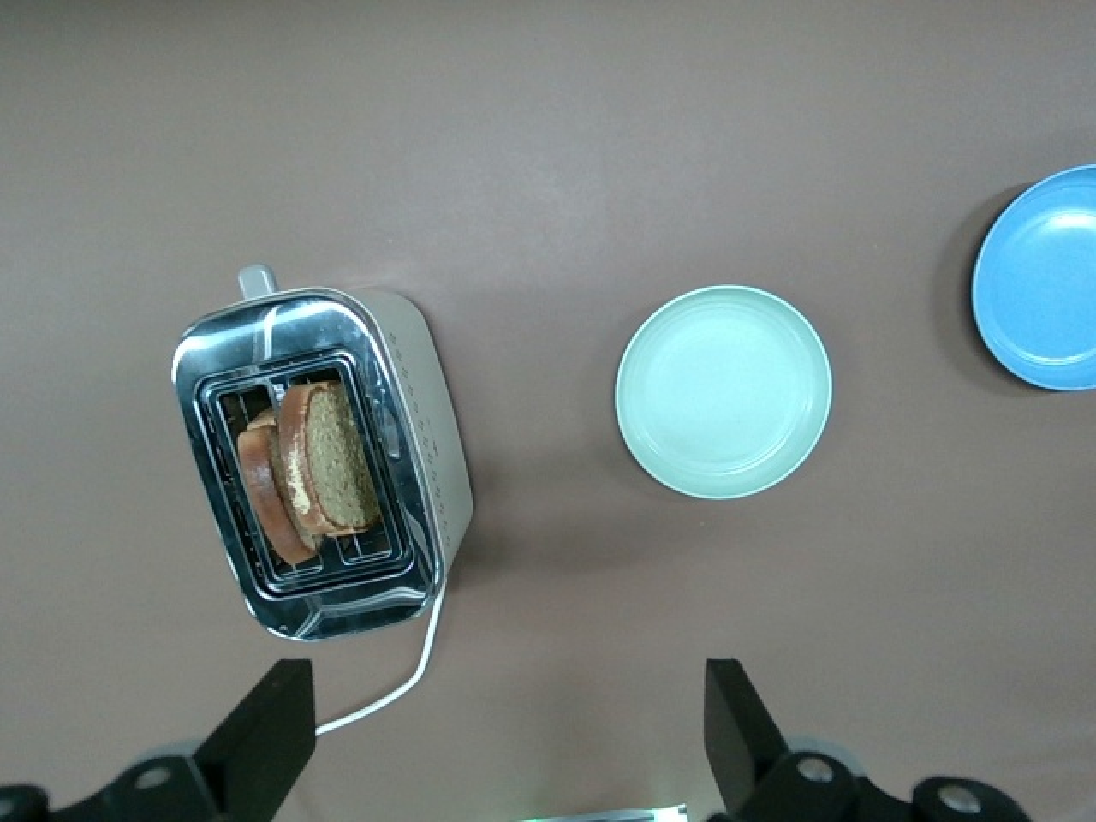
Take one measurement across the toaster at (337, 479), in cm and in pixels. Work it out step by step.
Physical span ~ 24.6 cm
Edge pixels: (281, 291), (381, 626)
Span in the image = sqrt((381 - 281)**2 + (626 - 291)**2) = 350 px
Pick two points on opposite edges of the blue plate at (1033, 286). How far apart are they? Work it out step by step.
Physical span ~ 17.7 cm
Edge pixels: (1034, 185), (1034, 384)
Span in the image = 384 - 185 = 199 px
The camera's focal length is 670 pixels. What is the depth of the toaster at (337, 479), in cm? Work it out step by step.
Distance = focal length * physical span / span in the image = 670 * 24.6 / 350 = 47.1 cm
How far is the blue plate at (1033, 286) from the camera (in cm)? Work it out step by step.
Distance = focal length * physical span / span in the image = 670 * 17.7 / 199 = 59.6 cm
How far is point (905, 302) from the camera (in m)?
0.614
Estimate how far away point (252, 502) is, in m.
0.429
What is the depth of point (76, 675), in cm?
69.7
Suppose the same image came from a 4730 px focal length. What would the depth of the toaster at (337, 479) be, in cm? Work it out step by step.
Distance = focal length * physical span / span in the image = 4730 * 24.6 / 350 = 332.5 cm
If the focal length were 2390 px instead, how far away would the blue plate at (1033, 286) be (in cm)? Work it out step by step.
Distance = focal length * physical span / span in the image = 2390 * 17.7 / 199 = 212.6 cm
